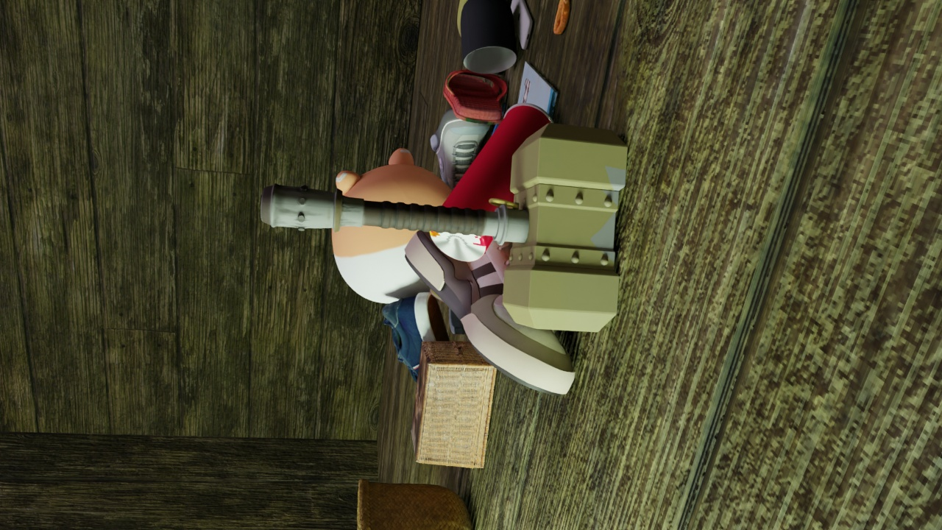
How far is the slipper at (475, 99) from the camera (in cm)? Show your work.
Opposite edges: (442, 92), (506, 92)
Physical size across the line of sight ≈ 10.7 cm
Apparent size = 506 - 442 = 64 px
Focal length ≈ 680 px
Distance = focal length × physical size / apparent size = 680 × 10.7 / 64 = 113.7 cm
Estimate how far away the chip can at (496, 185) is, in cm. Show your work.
Opposite edges: (529, 104), (448, 256)
Physical size across the line of sight ≈ 20.0 cm
Apparent size = √((529 - 448)² + (256 - 104)²) = 172 px
Distance = focal length × physical size / apparent size = 680 × 20.0 / 172 = 79.1 cm
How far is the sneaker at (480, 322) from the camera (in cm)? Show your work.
Opposite edges: (425, 232), (550, 393)
Physical size across the line of sight ≈ 23.5 cm
Apparent size = √((550 - 425)² + (393 - 232)²) = 204 px
Distance = focal length × physical size / apparent size = 680 × 23.5 / 204 = 78.3 cm
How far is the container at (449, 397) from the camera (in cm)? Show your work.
Opposite edges: (461, 341), (445, 466)
Physical size across the line of sight ≈ 20.9 cm
Apparent size = √((461 - 445)² + (466 - 341)²) = 126 px
Distance = focal length × physical size / apparent size = 680 × 20.9 / 126 = 112.8 cm
